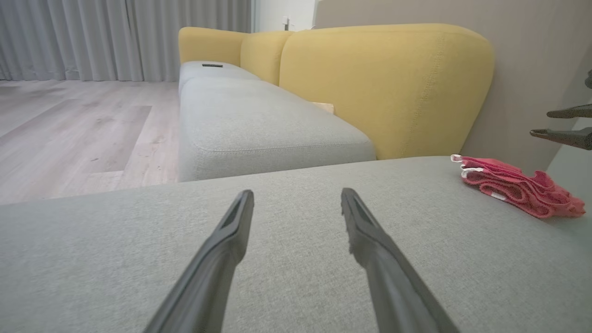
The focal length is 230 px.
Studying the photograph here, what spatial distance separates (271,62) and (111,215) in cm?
159.2

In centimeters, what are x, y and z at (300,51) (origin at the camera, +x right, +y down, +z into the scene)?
(2.3, -68.0, 121.8)

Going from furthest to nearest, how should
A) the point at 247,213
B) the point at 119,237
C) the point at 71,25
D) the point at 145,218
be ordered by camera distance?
the point at 71,25 → the point at 145,218 → the point at 119,237 → the point at 247,213

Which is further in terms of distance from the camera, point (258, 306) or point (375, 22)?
point (375, 22)

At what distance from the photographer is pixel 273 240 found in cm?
22.2

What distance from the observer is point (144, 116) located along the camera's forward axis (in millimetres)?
1686

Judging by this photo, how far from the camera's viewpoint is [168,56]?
2.96 m

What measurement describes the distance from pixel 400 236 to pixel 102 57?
380.6cm

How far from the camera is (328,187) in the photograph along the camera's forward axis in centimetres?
32.8

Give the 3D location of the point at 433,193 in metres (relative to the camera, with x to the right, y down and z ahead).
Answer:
(0.210, 0.025, 0.343)

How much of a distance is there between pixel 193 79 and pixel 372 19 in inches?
39.81

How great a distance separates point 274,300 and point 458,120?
2.588 ft

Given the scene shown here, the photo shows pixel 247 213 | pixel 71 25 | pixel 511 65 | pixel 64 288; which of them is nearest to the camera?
pixel 247 213

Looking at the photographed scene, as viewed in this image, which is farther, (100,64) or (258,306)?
(100,64)

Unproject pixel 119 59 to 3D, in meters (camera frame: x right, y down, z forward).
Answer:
(-2.224, -1.470, 2.734)

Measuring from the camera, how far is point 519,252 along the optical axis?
246 mm

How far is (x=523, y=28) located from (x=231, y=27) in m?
3.35

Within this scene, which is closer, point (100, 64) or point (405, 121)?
point (405, 121)

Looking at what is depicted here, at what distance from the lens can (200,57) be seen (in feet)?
7.82

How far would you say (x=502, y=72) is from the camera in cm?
67.7

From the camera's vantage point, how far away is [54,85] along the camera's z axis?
2.32 m

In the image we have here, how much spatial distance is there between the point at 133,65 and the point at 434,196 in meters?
3.70

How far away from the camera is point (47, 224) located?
0.22 m
